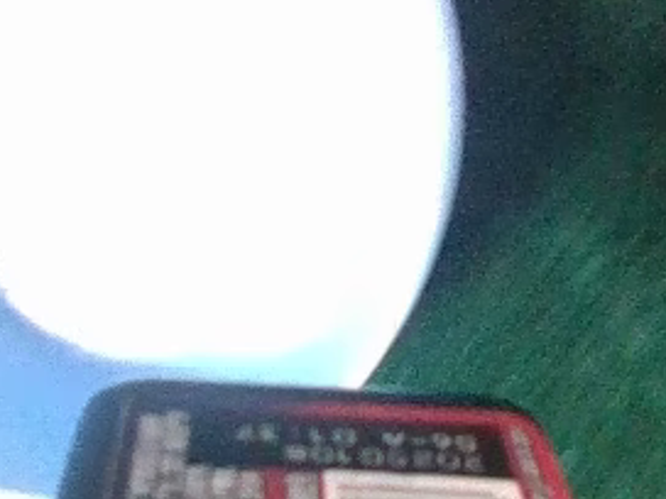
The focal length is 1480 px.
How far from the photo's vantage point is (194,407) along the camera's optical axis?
121mm

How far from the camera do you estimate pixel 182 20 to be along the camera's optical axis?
0.895ft

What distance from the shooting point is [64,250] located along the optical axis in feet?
0.915

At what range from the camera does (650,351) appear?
0.931ft

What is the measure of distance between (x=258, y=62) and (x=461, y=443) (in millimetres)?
164

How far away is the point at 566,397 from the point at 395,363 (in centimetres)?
3.3

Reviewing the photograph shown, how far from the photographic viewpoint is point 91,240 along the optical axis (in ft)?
0.916

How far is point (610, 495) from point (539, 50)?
0.280 ft

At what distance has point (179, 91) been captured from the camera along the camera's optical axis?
275mm

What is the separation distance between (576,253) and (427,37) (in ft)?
0.216

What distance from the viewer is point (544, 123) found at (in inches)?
10.99

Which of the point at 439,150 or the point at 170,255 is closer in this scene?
the point at 439,150

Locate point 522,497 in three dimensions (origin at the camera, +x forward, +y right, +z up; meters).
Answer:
(0.114, 0.014, -0.019)

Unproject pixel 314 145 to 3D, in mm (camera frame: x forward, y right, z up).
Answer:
(275, -3, 19)

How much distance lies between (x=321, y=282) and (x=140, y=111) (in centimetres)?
4.6

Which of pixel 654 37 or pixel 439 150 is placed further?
pixel 654 37

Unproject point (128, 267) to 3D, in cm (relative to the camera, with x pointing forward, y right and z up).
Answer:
(27.9, -3.9, -0.3)

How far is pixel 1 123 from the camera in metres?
0.276

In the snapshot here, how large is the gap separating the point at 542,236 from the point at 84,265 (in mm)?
86

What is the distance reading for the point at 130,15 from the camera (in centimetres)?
27.3
